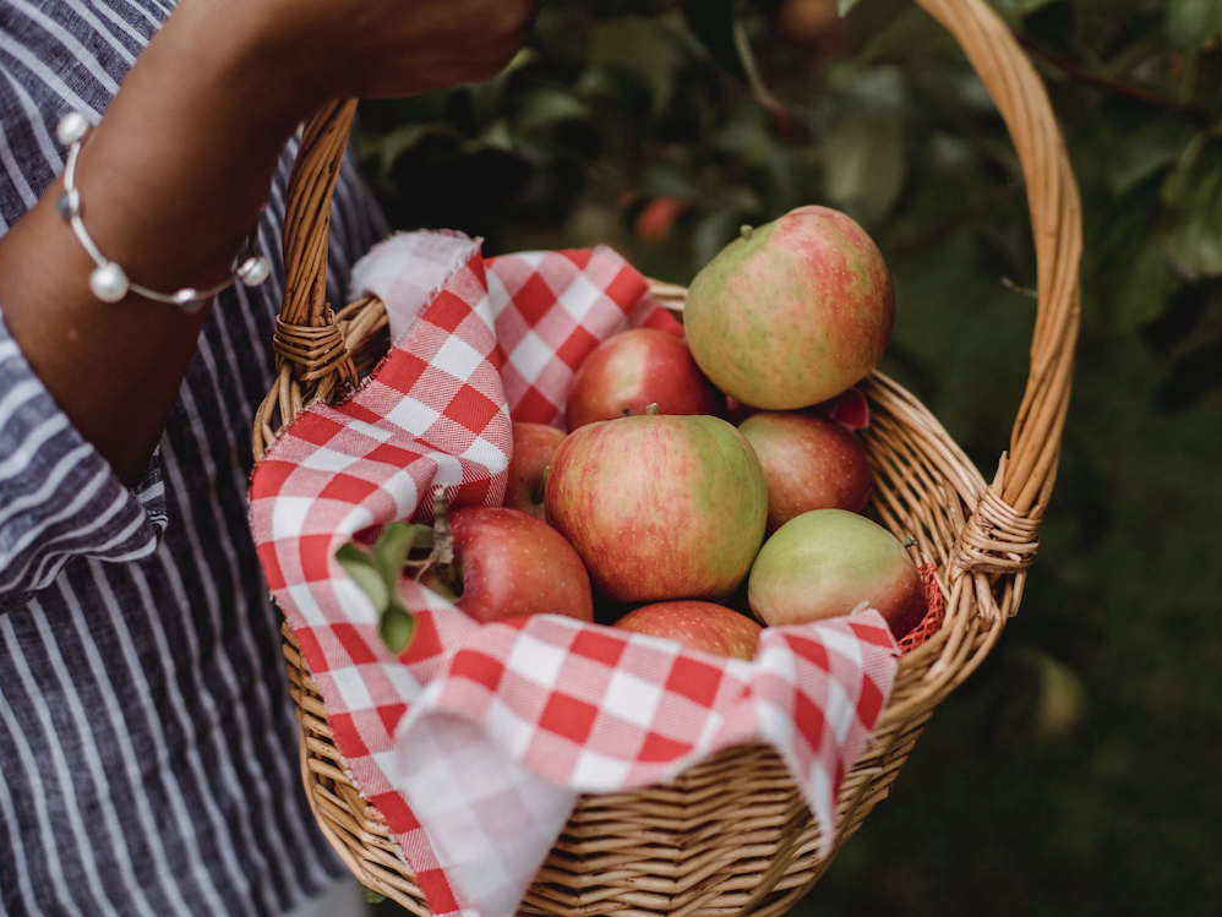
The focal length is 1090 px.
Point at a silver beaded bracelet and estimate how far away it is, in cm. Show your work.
Pixel: (112, 271)
Edges: (64, 187), (212, 295)
Size in pixels = √((212 - 64)² + (295 - 187)²) = 183 px
Physical size ≈ 5.7 cm
Depth = focal length × physical size / size in pixels = 1090 × 5.7 / 183 = 34.0 cm
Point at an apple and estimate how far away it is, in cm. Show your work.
Pixel: (659, 505)
Edges: (546, 481), (764, 528)
Size in pixels = √((764 - 546)² + (528 - 481)²) = 223 px
Physical size ≈ 8.9 cm
Depth = focal length × physical size / size in pixels = 1090 × 8.9 / 223 = 43.5 cm
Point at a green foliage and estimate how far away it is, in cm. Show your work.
Pixel: (387, 578)
Edges: (383, 527), (389, 651)
Size in pixels = √((389 - 383)² + (651 - 527)²) = 124 px
Physical size ≈ 3.9 cm
Depth = focal length × physical size / size in pixels = 1090 × 3.9 / 124 = 34.3 cm
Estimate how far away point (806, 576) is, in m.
0.428
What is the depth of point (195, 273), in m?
0.349
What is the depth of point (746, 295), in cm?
47.6
